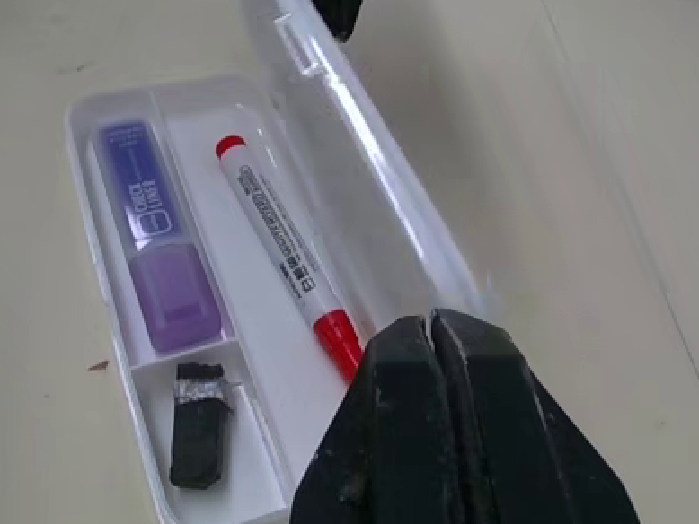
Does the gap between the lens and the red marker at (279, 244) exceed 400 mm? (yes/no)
no
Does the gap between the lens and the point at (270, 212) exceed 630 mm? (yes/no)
no
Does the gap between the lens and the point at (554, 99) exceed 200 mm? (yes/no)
yes
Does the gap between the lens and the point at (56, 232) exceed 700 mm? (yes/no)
no
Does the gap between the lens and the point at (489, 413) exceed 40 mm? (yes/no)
yes
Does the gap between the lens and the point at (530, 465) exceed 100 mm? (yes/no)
no
